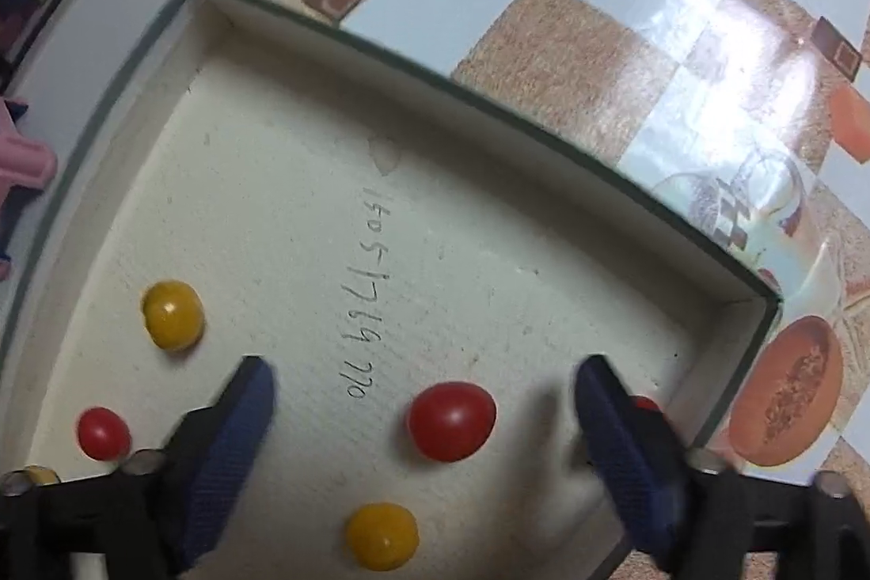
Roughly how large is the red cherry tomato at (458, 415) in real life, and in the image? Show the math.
Actual size ~ 2.3 cm
Edge pixels: (412, 439), (493, 399)
Size in the image = sqrt((493 - 412)**2 + (439 - 399)**2) = 90 px
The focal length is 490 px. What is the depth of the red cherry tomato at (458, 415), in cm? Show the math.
Depth = focal length * actual size / size in the image = 490 * 2.3 / 90 = 12.5 cm
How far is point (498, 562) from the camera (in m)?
0.128
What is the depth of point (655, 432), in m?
0.080
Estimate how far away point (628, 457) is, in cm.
7.8
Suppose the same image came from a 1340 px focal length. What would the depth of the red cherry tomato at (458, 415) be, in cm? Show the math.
Depth = focal length * actual size / size in the image = 1340 * 2.3 / 90 = 34.2 cm
